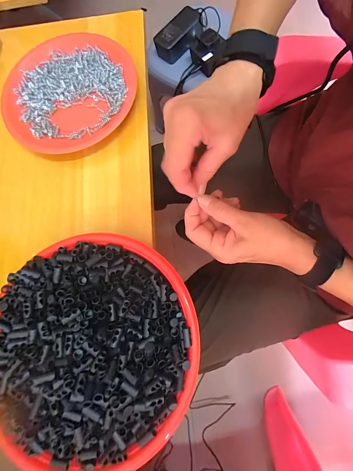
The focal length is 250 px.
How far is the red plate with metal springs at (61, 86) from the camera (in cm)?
36.6
